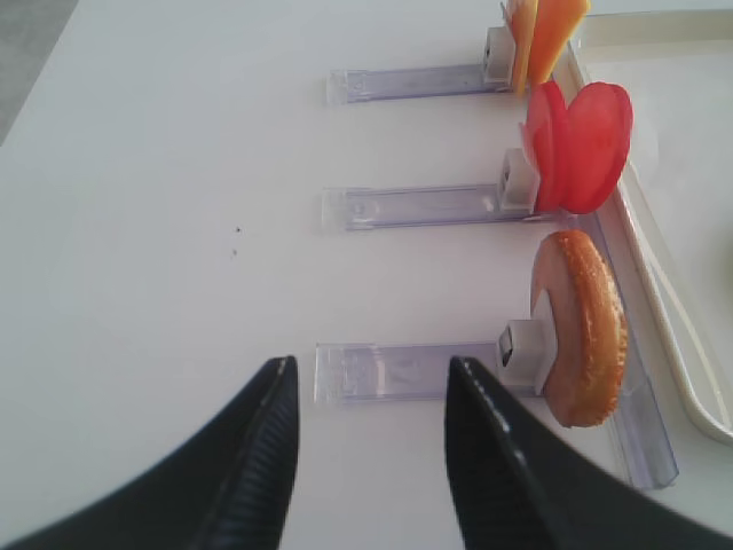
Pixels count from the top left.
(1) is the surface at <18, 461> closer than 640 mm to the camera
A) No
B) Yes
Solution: B
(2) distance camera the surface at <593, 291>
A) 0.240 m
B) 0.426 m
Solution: A
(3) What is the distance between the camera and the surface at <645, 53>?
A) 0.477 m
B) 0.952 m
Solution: A
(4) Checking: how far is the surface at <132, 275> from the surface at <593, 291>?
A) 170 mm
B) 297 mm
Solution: B
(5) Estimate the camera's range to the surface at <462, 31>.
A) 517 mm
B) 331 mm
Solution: A
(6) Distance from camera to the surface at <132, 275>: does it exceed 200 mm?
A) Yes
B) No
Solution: A
